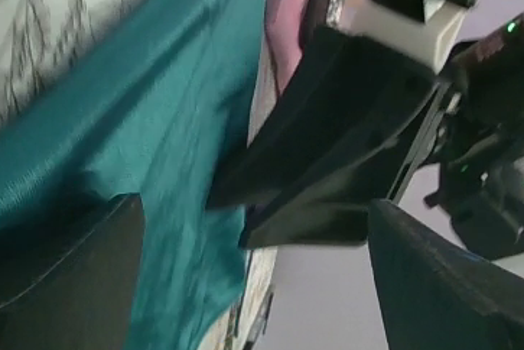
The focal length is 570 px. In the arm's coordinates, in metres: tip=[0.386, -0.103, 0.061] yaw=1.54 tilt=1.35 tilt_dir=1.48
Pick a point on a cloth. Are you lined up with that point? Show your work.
Cloth: pixel (143, 119)
Where the gripper would land if it went straight down: (118, 181)
Gap right in the image ≈ 0.018 m
Gap up in the image ≈ 0.004 m
Image right, in the arm's axes = (cos(yaw), sin(yaw)) = (cos(1.54), sin(1.54)) = (0.031, 1.000)
Image up, in the arm's axes = (-sin(yaw), cos(yaw)) = (-1.000, 0.031)
Move = gap right · image right + gap up · image up = 0.018 · (0.031, 1.000) + 0.004 · (-1.000, 0.031) = (-0.003, 0.018) m
New position = tip + move = (0.386, -0.103) + (-0.003, 0.018) = (0.383, -0.085) m
Length of the move = √((-0.003)² + 0.018²) = 0.018 m
Lined up (within 0.02 m)? 0.018 < 0.02, so yes
